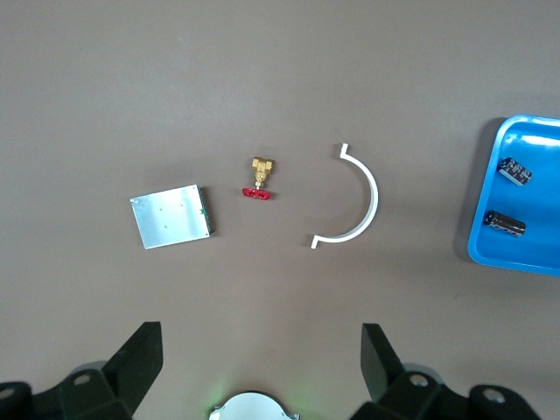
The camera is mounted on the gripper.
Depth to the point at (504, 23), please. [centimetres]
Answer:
55.4 cm
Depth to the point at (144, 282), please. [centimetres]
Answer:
68.7 cm
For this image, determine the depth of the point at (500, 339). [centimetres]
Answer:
66.1 cm
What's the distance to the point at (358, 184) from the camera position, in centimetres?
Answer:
62.1 cm
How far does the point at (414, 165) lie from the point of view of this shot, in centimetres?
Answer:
60.8 cm
